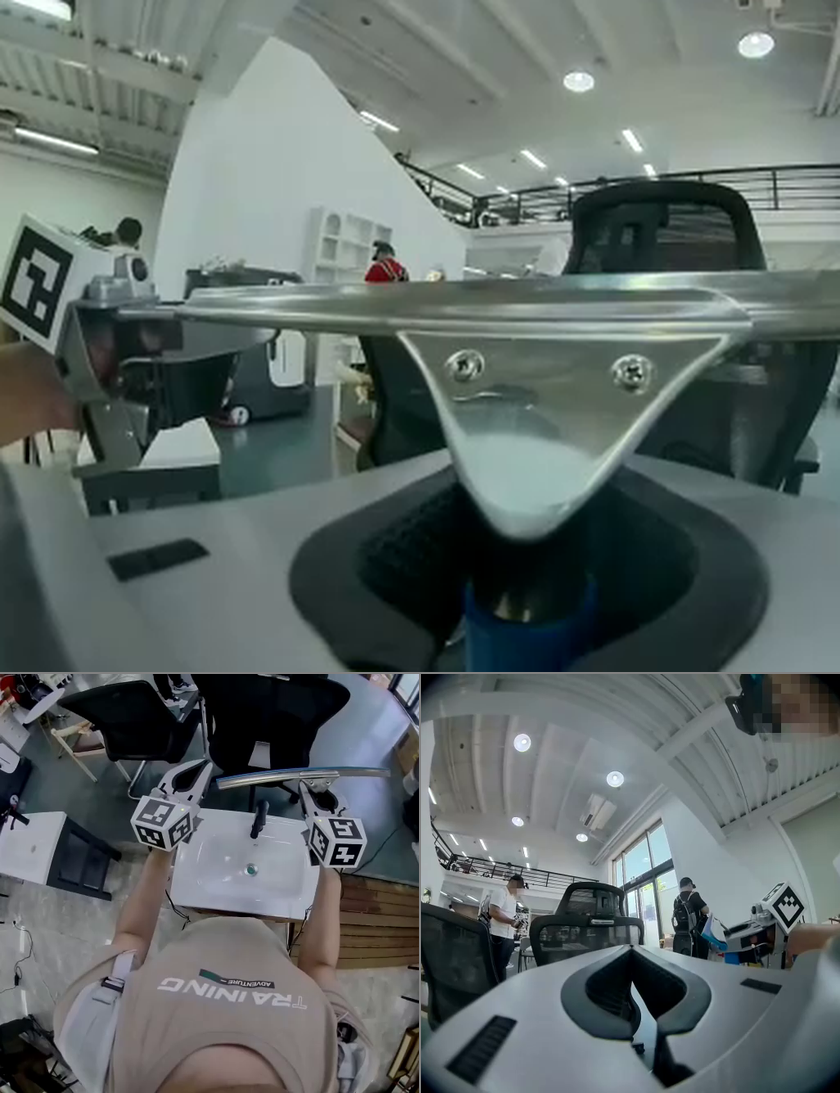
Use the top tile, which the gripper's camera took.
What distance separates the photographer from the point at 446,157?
692.1cm

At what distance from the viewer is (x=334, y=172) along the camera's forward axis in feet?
12.625

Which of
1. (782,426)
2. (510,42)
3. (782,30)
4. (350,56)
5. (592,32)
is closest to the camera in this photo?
(782,426)

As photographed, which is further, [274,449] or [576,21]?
[576,21]

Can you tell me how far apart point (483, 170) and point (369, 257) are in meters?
4.029

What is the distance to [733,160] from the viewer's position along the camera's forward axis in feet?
10.928

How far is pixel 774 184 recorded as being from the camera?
9.421 ft

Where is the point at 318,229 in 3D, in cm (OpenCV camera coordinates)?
(-117.0, -114.0, 383.1)

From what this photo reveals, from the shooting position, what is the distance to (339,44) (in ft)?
16.958

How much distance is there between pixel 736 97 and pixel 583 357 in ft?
21.644

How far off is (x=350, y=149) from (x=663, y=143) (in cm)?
509.0

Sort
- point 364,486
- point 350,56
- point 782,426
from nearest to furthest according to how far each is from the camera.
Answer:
point 364,486 < point 782,426 < point 350,56

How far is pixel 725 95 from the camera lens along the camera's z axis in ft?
10.108

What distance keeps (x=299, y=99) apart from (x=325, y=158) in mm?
713

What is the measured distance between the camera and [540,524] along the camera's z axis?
7.0cm

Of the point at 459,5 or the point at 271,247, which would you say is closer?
the point at 271,247

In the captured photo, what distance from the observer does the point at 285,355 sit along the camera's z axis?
2.679 m

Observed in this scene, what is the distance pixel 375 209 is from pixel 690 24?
213.93 inches

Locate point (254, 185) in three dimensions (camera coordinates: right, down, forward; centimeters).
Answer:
(-165.4, -134.4, 314.8)

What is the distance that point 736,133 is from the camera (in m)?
3.168

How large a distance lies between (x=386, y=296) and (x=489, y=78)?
7.240 meters

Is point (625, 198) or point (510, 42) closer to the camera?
point (625, 198)

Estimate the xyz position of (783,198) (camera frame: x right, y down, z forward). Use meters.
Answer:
(5.188, -1.881, 2.851)
